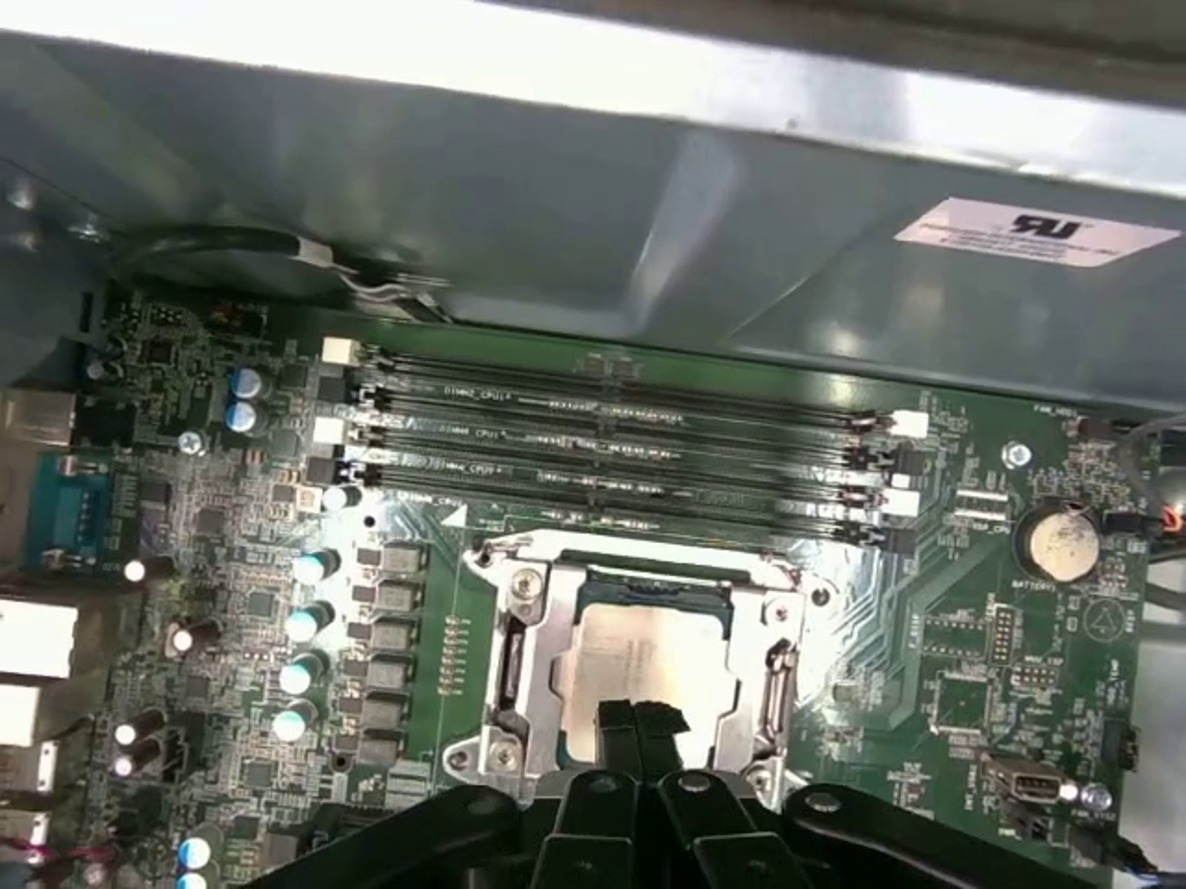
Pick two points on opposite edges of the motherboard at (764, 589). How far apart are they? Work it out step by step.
Actual size ≈ 28.2 cm
Edges: (139, 589), (1142, 589)
Size in the image = 1142 - 139 = 1003 px
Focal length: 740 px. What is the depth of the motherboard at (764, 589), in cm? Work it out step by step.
Depth = focal length * actual size / size in the image = 740 * 28.2 / 1003 = 20.8 cm
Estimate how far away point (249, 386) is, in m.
0.191
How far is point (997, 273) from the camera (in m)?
0.113
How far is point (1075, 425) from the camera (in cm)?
21.0
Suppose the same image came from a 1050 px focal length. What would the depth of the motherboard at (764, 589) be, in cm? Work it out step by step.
Depth = focal length * actual size / size in the image = 1050 * 28.2 / 1003 = 29.5 cm
